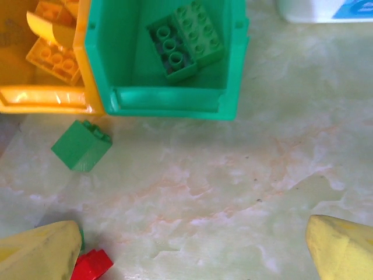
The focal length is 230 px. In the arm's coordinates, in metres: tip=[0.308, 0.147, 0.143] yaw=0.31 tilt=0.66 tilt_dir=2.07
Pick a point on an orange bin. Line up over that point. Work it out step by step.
Orange bin: at (43, 105)
Spot straight below the gripper: (211, 206)
Error right in the picture ≈ -0.156 m
Error up in the picture ≈ 0.098 m
Picture right, in the arm's axes = (cos(yaw), sin(yaw)) = (cos(0.31), sin(0.31)) = (0.952, 0.305)
Picture up, in the arm's axes = (-sin(yaw), cos(yaw)) = (-0.305, 0.952)
Move = error right * picture right + error up * picture up = -0.156 * (0.952, 0.305) + 0.098 * (-0.305, 0.952) = (-0.178, 0.046) m
Target = tip + move = (0.308, 0.147) + (-0.178, 0.046) = (0.130, 0.193) m
Distance to move = sqrt((-0.178)^2 + 0.046^2) = 0.184 m
Lined up to begin with (within 0.02 m)? 0.184 >= 0.02, so no
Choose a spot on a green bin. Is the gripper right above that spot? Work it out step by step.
Green bin: at (168, 101)
Spot straight below the gripper: (211, 206)
Error right in the picture ≈ -0.031 m
Error up in the picture ≈ 0.092 m
Picture right, in the arm's axes = (cos(yaw), sin(yaw)) = (cos(0.31), sin(0.31)) = (0.952, 0.305)
Picture up, in the arm's axes = (-sin(yaw), cos(yaw)) = (-0.305, 0.952)
Move = error right * picture right + error up * picture up = -0.031 * (0.952, 0.305) + 0.092 * (-0.305, 0.952) = (-0.058, 0.078) m
Target = tip + move = (0.308, 0.147) + (-0.058, 0.078) = (0.250, 0.225) m
Distance to move = sqrt((-0.058)^2 + 0.078^2) = 0.097 m
Lined up (within 0.02 m)? 0.097 >= 0.02, so no
